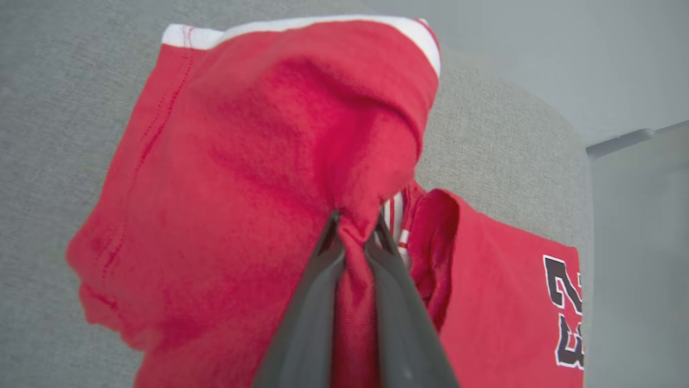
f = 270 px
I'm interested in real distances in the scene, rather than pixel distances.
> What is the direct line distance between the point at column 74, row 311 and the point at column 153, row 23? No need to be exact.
~19 centimetres
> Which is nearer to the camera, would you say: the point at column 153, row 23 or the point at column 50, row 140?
the point at column 50, row 140
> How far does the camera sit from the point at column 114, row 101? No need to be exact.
~17 centimetres
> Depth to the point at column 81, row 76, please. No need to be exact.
~16 centimetres
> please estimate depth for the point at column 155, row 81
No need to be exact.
~14 centimetres
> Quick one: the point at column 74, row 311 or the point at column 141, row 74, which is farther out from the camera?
the point at column 141, row 74
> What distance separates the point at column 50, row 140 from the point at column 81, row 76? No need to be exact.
~5 centimetres
